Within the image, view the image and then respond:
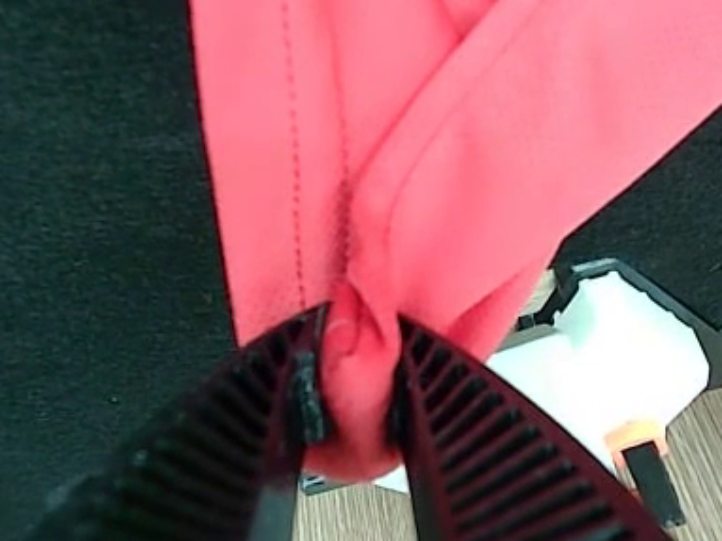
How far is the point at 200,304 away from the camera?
211 millimetres

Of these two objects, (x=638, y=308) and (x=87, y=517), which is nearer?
(x=87, y=517)

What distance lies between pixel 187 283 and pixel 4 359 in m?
0.051

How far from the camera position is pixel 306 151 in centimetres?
14.9

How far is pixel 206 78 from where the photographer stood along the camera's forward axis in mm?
143

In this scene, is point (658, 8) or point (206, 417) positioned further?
point (658, 8)

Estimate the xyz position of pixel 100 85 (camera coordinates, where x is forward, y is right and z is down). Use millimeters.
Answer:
(157, -47, -33)

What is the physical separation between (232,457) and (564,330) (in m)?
0.148

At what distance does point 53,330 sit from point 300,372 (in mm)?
108

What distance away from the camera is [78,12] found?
0.145 m

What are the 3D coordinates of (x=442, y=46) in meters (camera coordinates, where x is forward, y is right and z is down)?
(0.149, 0.014, -0.040)

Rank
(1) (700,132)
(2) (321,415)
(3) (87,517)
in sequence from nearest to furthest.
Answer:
(3) (87,517)
(2) (321,415)
(1) (700,132)

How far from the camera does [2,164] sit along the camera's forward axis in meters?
0.169

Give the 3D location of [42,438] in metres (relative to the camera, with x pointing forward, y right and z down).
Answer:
(0.250, -0.088, 0.046)

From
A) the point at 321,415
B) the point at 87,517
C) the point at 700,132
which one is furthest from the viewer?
the point at 700,132

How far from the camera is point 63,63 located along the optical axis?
15.3 centimetres

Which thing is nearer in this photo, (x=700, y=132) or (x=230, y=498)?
(x=230, y=498)

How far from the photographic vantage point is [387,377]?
13.1 centimetres

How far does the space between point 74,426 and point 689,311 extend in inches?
6.93

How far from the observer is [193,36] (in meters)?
0.150

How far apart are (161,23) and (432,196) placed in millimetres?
57

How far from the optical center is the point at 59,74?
15.4cm
